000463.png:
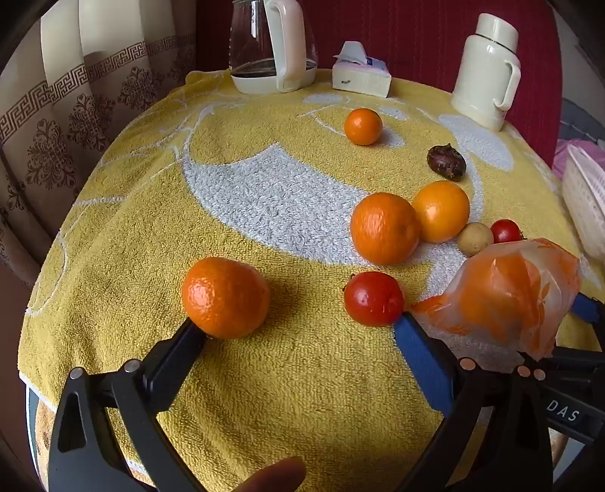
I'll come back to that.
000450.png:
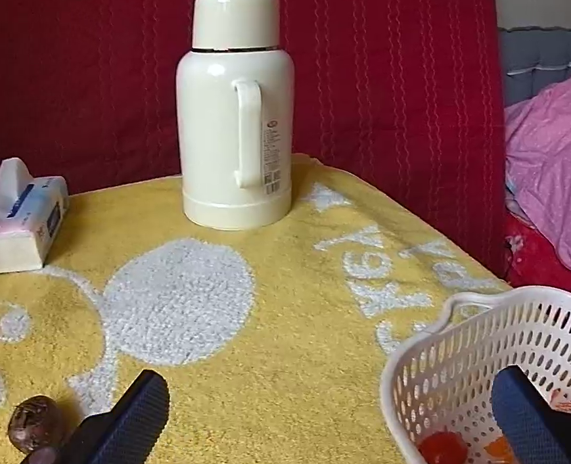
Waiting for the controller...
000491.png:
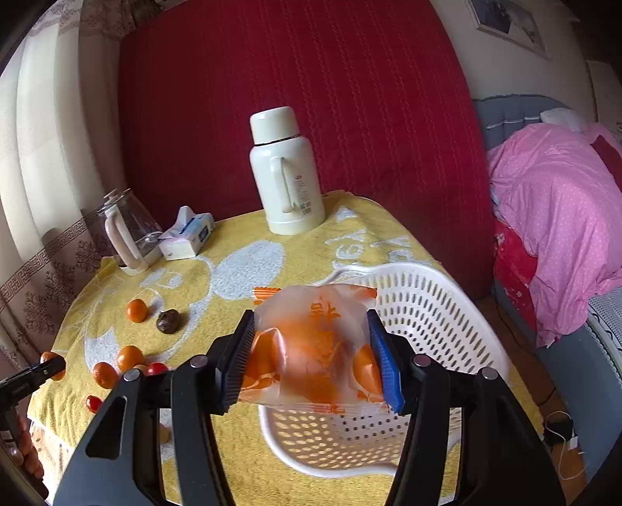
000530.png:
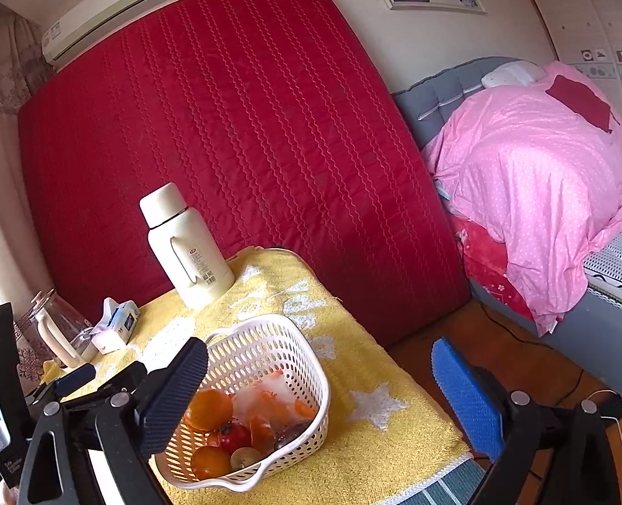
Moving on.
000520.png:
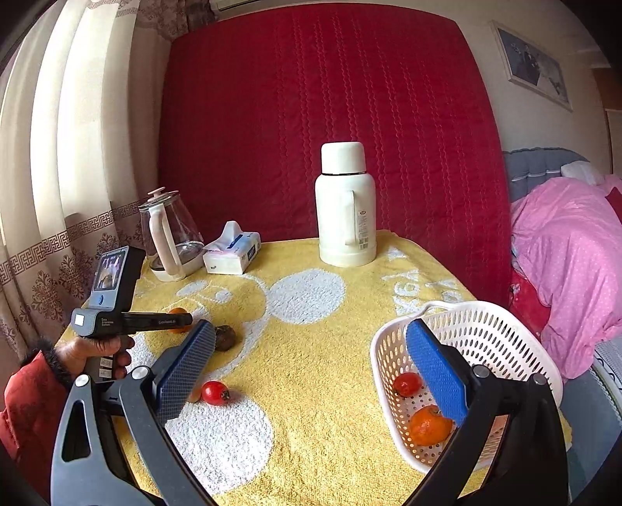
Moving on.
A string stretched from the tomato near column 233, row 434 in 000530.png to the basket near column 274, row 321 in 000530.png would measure 12.3 centimetres.
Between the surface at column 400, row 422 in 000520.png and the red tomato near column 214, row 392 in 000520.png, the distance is 18.5 centimetres.
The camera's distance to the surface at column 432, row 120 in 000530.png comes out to 126.0 centimetres.
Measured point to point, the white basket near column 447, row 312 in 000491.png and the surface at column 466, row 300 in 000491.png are 2.6 centimetres apart.
